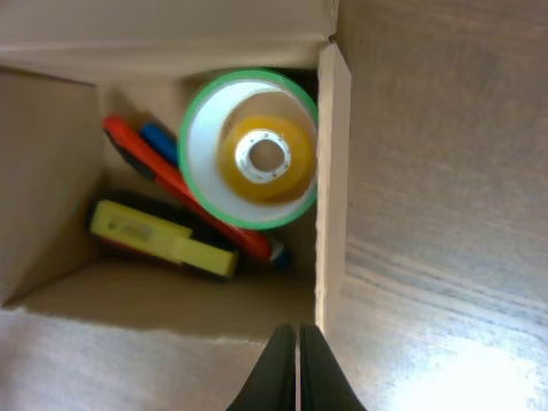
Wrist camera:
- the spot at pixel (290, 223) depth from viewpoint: 10.4 inches.
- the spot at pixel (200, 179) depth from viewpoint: 9.1 inches.
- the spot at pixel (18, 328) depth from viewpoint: 14.3 inches.
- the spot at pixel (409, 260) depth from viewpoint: 9.8 inches.
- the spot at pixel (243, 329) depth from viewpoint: 7.8 inches.
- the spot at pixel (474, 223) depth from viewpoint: 9.2 inches.
